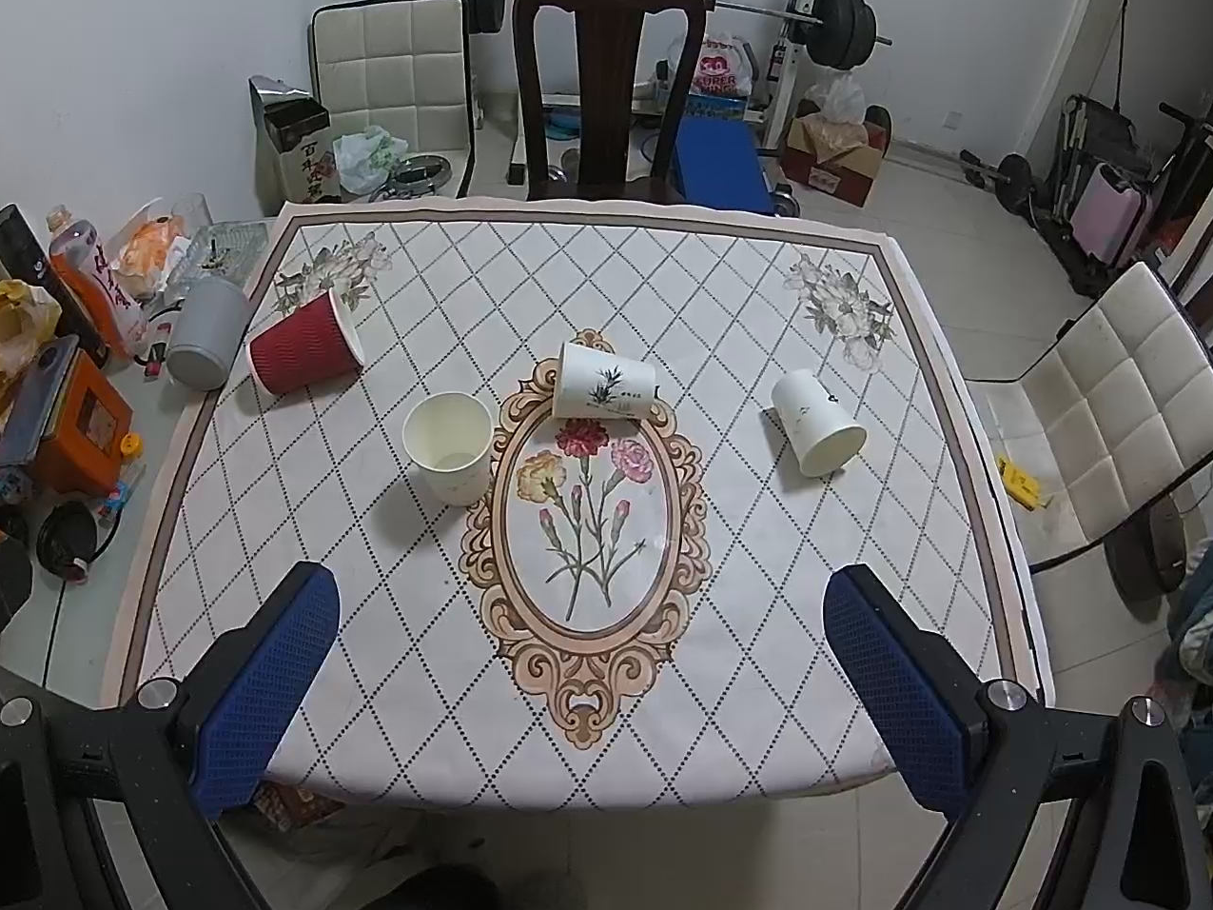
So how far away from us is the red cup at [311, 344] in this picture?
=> The camera is 54.1 centimetres from the red cup at [311, 344].
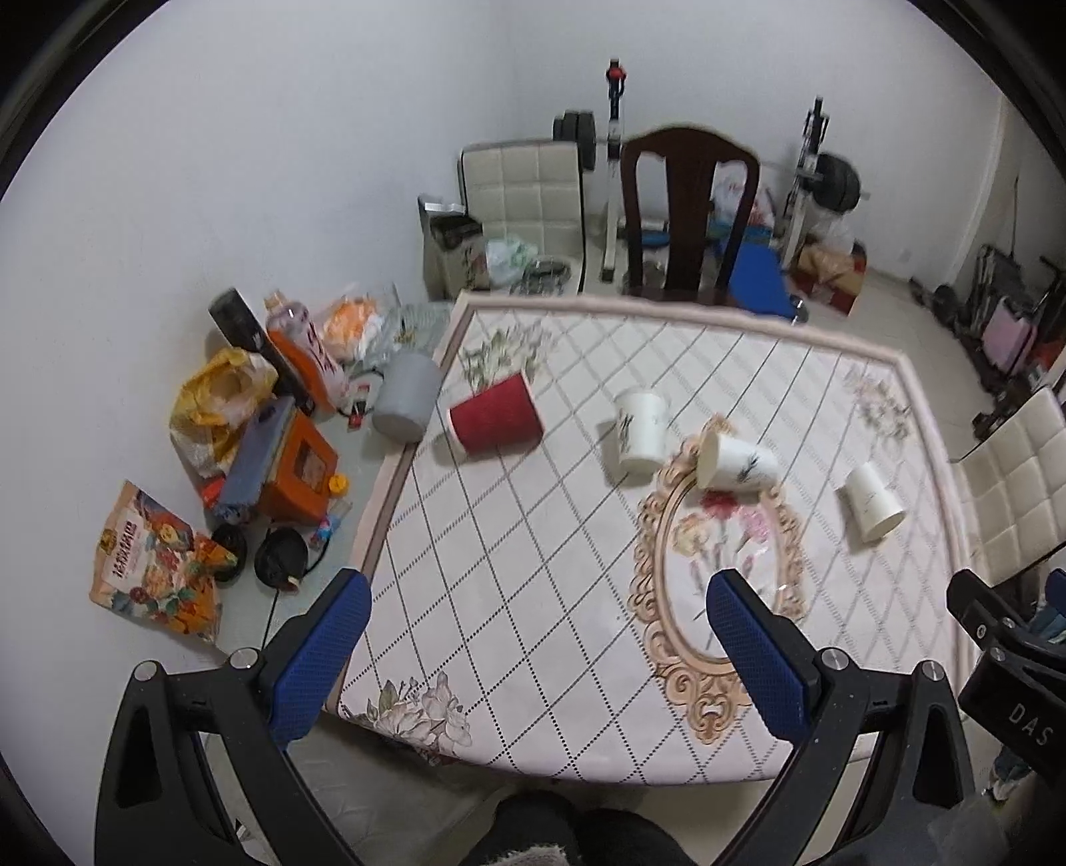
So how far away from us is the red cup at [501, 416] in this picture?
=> The camera is 49.7 centimetres from the red cup at [501, 416].
